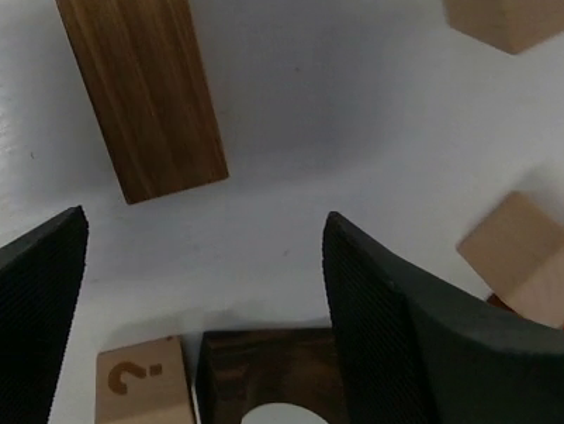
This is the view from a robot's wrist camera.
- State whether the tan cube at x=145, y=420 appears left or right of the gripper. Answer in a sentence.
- The tan cube at x=145, y=420 is positioned to the gripper's left.
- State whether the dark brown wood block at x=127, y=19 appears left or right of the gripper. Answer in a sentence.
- The dark brown wood block at x=127, y=19 is positioned to the gripper's left.
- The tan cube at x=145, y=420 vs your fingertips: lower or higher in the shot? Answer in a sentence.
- The tan cube at x=145, y=420 is lower in the shot.
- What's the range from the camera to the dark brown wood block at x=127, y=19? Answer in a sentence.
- The dark brown wood block at x=127, y=19 is at a depth of 13.1 cm.
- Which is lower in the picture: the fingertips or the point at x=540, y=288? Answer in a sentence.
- The point at x=540, y=288 is lower in the picture.
